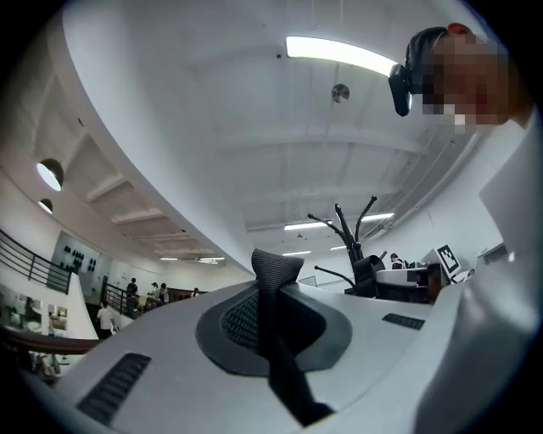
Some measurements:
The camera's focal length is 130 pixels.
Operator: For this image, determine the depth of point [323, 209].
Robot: 395 cm.
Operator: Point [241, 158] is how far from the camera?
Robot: 243 cm.
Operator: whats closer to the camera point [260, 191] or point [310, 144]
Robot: Point [310, 144].
